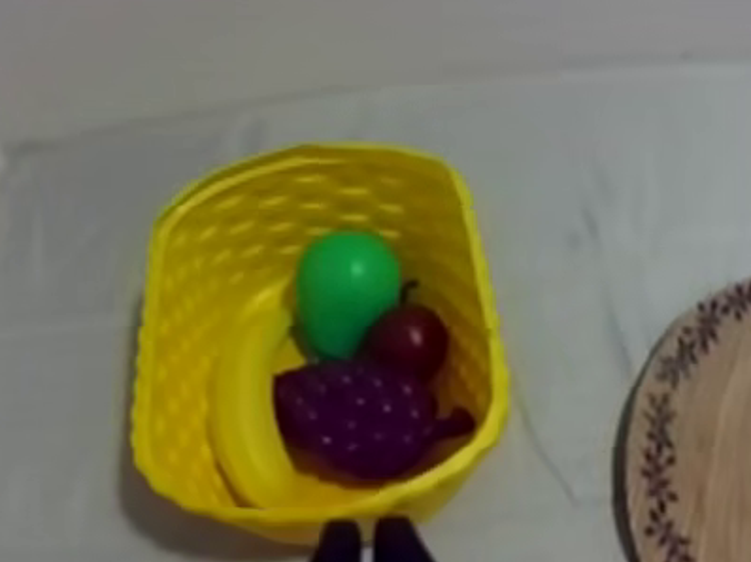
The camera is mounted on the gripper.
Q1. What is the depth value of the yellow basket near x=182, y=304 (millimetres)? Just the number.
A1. 420

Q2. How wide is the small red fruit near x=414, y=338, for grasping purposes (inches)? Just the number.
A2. 1.8

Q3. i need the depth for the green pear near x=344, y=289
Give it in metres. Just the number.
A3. 0.444

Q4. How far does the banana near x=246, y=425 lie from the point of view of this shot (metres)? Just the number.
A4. 0.426

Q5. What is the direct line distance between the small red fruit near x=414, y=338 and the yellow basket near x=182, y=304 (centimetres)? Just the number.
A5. 13.8

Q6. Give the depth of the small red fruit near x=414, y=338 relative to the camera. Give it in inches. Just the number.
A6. 16.9

